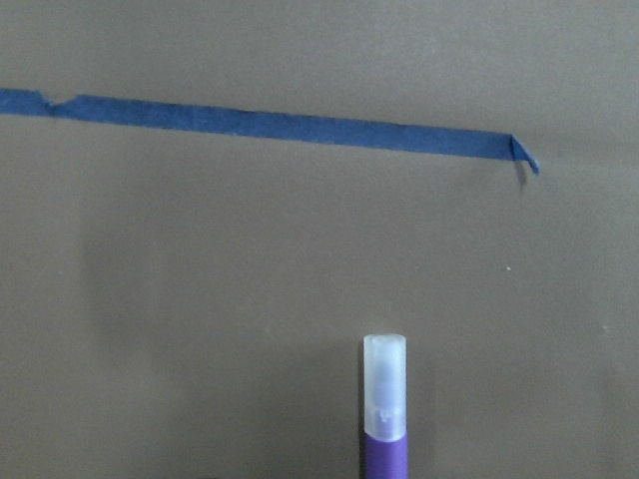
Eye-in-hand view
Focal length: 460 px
From the look of it, pixel (x=124, y=304) is 18.2 cm from the camera.
The camera's distance to pixel (x=463, y=134) comes out to 17.6 cm.
The 3D distance between pixel (x=130, y=360) and pixel (x=127, y=422) comes to 2.5 cm.
